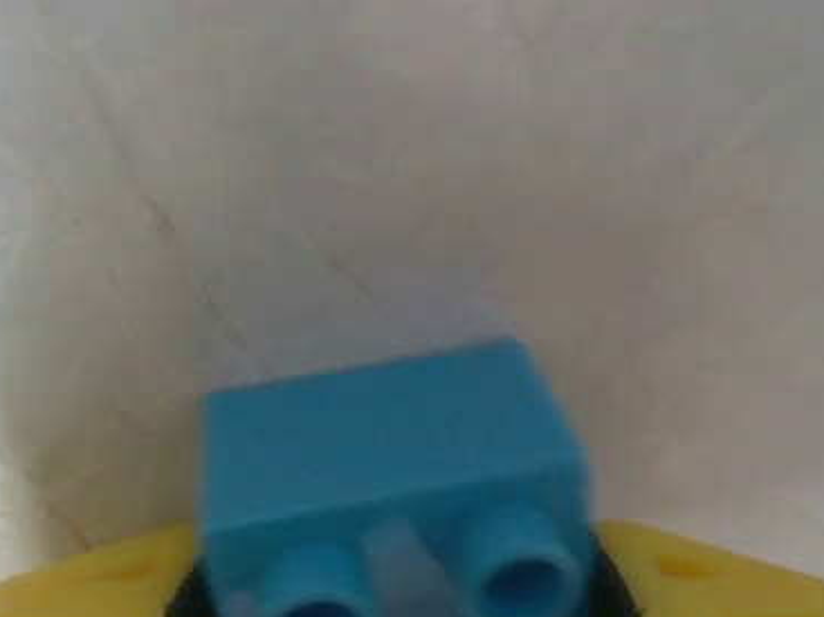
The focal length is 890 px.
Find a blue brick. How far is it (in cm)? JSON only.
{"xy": [396, 505], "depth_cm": 7.0}
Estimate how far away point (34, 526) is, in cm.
8.6
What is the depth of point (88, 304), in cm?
7.8
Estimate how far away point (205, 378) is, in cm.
8.3
